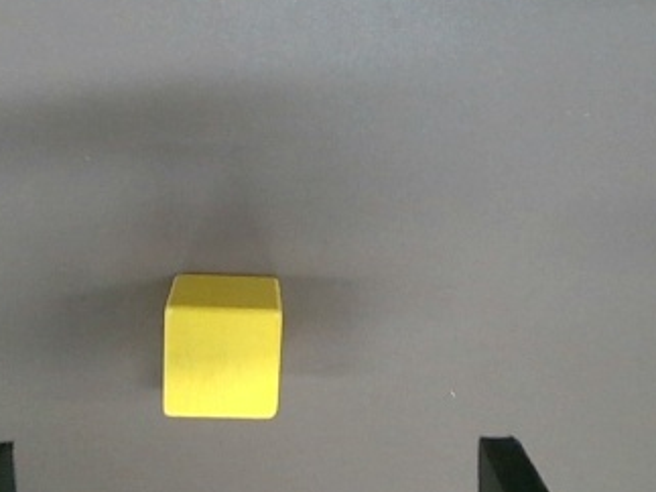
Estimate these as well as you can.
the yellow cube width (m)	0.049
